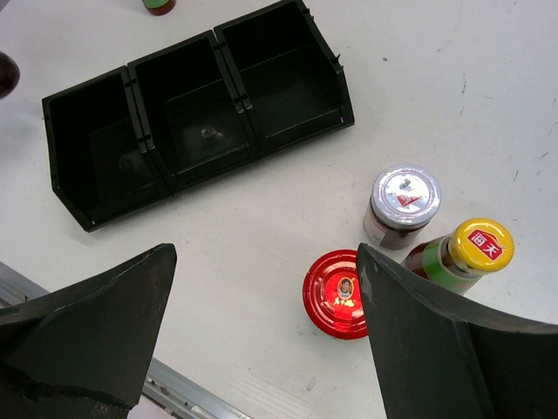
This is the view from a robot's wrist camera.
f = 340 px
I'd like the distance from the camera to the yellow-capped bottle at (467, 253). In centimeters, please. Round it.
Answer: 20
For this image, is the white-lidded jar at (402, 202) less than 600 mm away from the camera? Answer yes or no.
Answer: yes
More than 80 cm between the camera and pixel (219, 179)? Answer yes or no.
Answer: no
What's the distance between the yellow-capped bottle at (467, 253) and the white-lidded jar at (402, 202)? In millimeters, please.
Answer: 116
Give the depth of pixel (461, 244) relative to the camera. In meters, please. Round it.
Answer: 0.20
